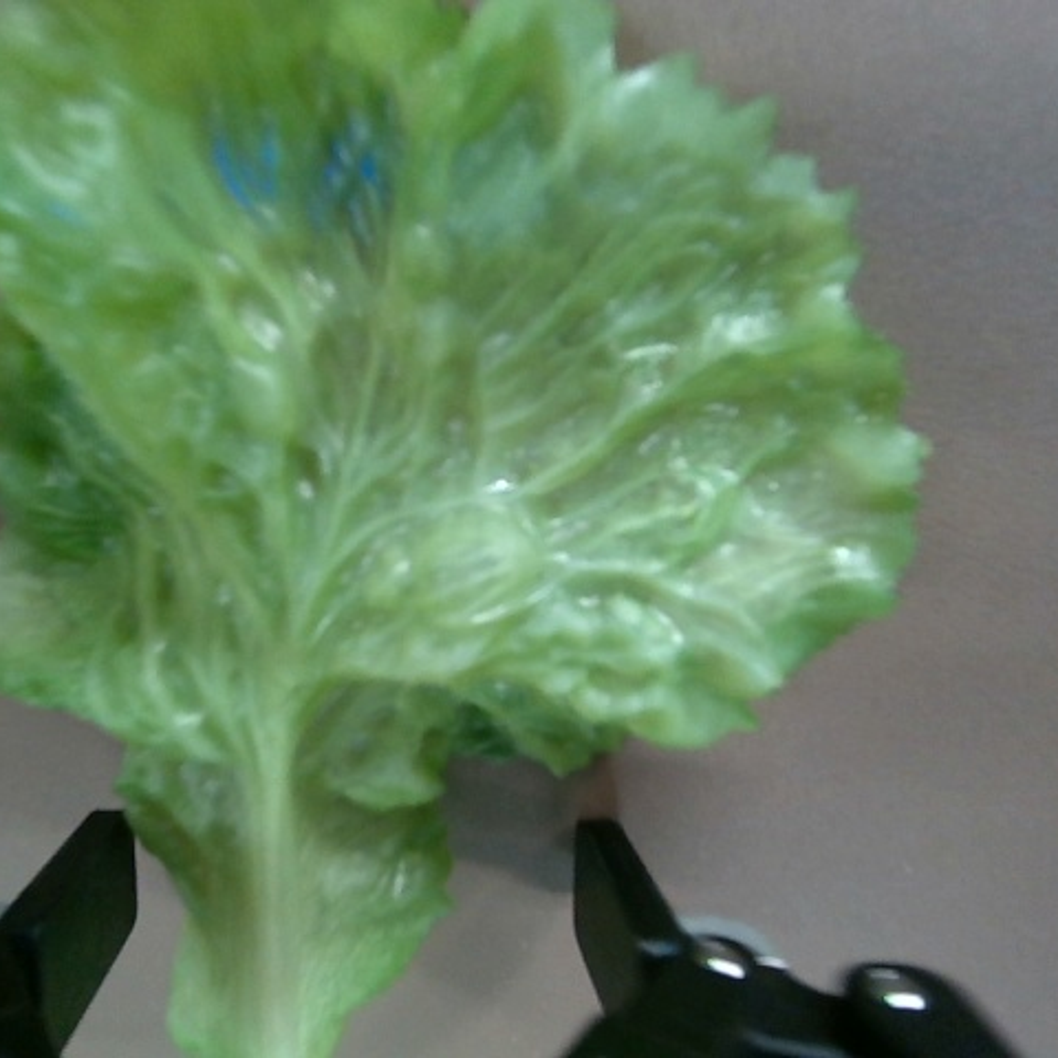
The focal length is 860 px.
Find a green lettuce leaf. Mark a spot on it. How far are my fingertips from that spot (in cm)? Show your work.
Where the fingertips would meet: at (361, 843), depth ≈ 16.4 cm
Green lettuce leaf: at (413, 483), depth ≈ 9.7 cm
Ahead = object depth - fingertip depth = 9.7 - 16.4 = -6.7 cm
Right of the fingertips ≈ 1.0 cm
Down from the fingertips ≈ -6.5 cm
Total distance = sqrt(ahead^2 + right^2 + down^2) = sqrt((-6.7)^2 + 1.0^2 + (-6.5)^2) = 9.4 cm
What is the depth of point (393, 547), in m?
0.098
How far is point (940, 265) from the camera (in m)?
0.092
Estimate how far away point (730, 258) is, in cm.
8.8
